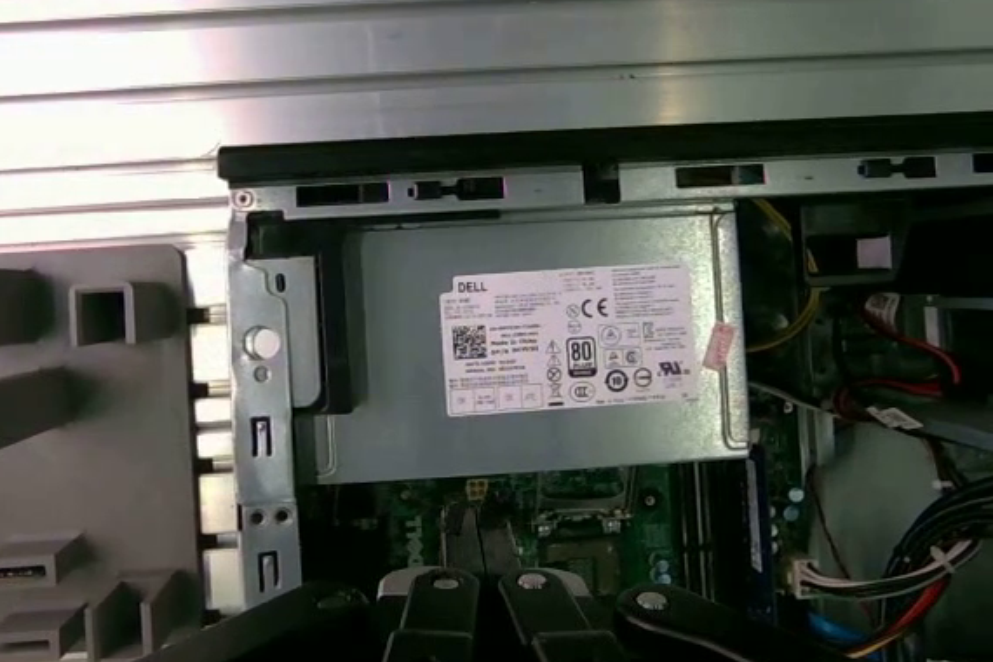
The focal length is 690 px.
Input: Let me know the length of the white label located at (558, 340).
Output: ~8cm
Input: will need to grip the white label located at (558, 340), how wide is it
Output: ~4cm
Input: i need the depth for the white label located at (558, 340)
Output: ~21cm
